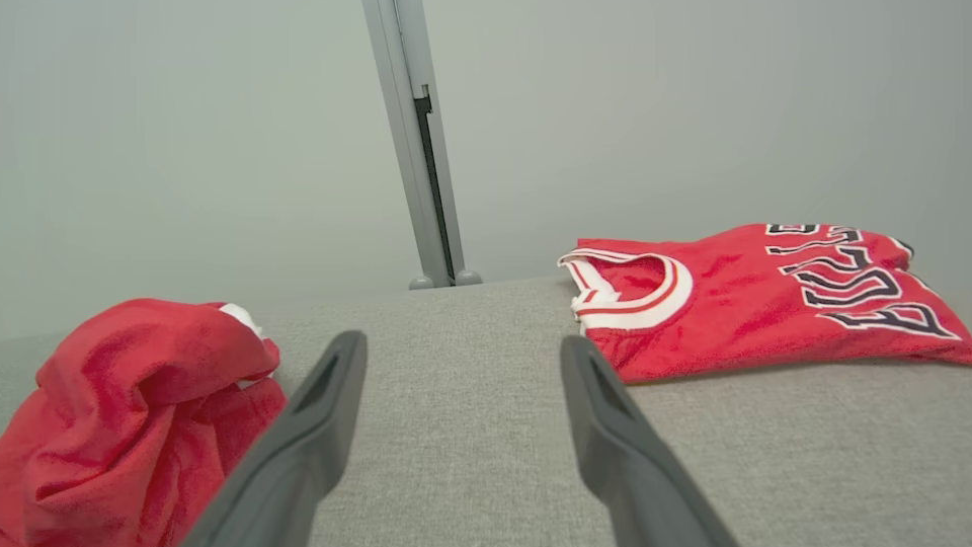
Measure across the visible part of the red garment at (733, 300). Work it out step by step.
Actual size ≈ 20.9 cm
Endpoints: (573, 309), (931, 291)
Apparent size = √((931 - 573)² + (309 - 291)²) = 358 px
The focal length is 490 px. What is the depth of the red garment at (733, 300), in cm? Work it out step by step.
Distance from the camera = focal length × actual size / apparent size = 490 × 20.9 / 358 = 28.6 cm
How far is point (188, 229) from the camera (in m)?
0.72
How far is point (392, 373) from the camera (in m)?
0.31
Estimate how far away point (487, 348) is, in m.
0.33
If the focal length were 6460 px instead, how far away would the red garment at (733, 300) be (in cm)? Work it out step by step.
Distance from the camera = focal length × actual size / apparent size = 6460 × 20.9 / 358 = 377.1 cm
